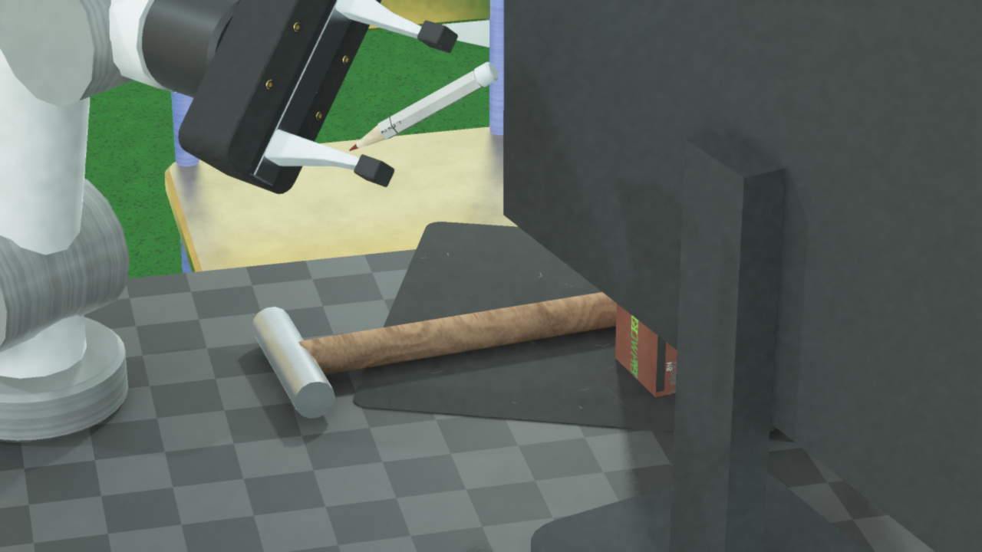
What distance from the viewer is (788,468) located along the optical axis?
1513mm

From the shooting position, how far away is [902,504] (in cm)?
121.0

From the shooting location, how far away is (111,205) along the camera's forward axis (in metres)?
3.841

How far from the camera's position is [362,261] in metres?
1.773

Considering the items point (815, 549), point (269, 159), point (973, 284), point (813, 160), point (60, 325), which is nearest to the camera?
point (973, 284)

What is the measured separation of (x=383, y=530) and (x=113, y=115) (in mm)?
2812

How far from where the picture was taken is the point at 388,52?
4.431m

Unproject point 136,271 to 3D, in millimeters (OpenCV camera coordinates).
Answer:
(-530, -7, 3632)

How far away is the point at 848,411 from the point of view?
48.62 inches

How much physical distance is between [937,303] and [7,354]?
25.55 inches

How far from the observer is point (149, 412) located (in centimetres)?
157.5

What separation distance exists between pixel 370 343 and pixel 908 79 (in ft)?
1.872

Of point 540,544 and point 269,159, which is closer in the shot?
point 269,159

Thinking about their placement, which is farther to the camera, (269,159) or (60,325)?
(60,325)

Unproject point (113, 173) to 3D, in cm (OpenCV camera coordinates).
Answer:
(-61.2, -16.6, 395.0)

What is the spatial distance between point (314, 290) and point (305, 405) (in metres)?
0.185

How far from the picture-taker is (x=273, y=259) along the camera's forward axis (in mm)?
2626
